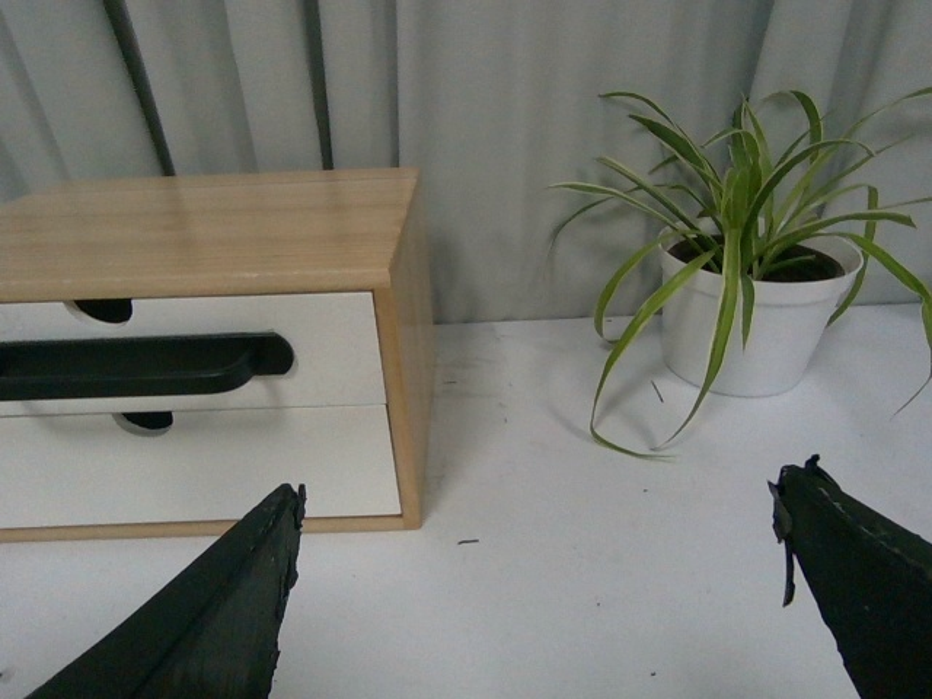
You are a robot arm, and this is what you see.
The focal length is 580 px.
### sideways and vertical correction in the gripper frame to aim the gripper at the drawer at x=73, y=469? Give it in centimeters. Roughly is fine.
To center the drawer at x=73, y=469 on the tool axis, the gripper moves 28 centimeters left and 20 centimeters down.

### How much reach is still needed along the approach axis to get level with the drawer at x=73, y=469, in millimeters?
The forward distance from the fingertips along the approach axis to the drawer at x=73, y=469 is 230 millimeters.

